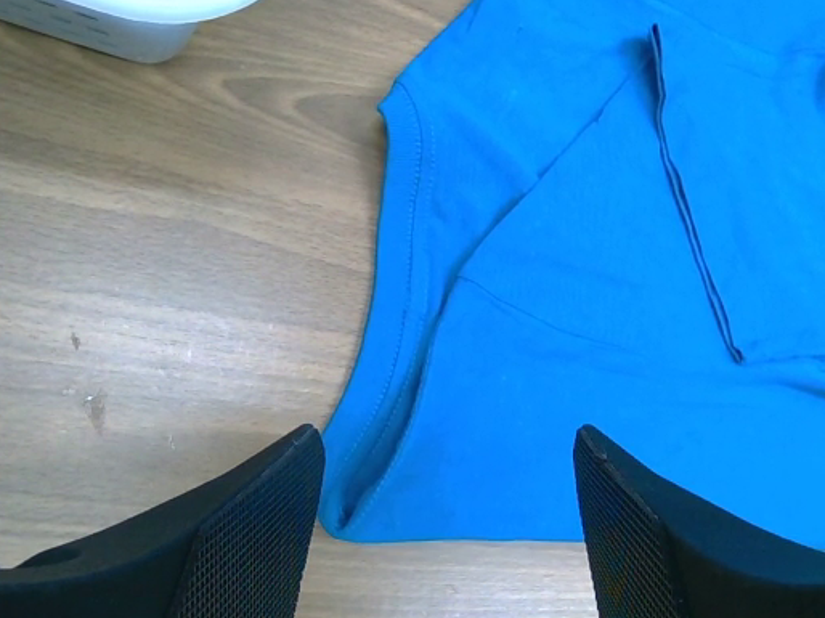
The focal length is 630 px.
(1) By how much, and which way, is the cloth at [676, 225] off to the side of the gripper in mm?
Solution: Right by 109 mm
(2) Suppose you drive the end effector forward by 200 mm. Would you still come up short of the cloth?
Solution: No
